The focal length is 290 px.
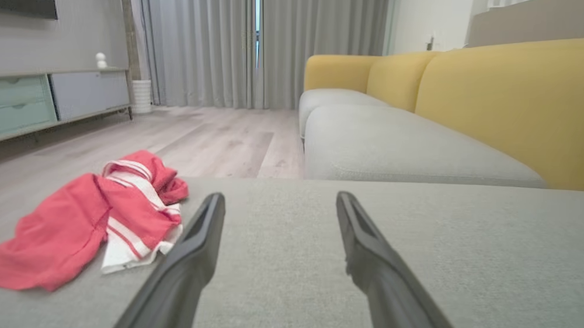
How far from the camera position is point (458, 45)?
1.840 m

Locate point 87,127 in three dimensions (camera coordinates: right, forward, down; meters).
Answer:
(-1.814, 2.450, -0.328)

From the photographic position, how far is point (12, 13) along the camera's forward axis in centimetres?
176.9

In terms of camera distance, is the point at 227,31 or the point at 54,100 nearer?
the point at 54,100

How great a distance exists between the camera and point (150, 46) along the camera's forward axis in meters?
3.554

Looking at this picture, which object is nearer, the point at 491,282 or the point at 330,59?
the point at 491,282

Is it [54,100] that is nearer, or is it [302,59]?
[54,100]

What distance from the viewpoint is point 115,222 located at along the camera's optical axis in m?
0.318

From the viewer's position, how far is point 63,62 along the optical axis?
2312mm

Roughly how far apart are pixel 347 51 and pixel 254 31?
1162 millimetres

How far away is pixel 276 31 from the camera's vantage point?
3.517 meters

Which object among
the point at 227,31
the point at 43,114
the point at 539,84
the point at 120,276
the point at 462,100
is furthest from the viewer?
the point at 227,31

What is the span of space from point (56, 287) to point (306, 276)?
23.0 cm

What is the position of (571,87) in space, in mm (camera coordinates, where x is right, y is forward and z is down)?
(696, 719, -192)

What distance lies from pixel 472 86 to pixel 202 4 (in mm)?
3305

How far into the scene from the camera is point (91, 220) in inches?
12.42

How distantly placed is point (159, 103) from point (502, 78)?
375.5cm

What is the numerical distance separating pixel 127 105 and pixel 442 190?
2.937 metres

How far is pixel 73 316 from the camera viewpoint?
215mm

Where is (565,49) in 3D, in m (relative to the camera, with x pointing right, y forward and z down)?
(0.739, 0.783, -0.310)

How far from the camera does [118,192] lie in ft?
1.057

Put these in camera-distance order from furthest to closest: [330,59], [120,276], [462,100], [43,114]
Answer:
[330,59]
[43,114]
[462,100]
[120,276]

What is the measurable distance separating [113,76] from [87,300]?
108.47 inches
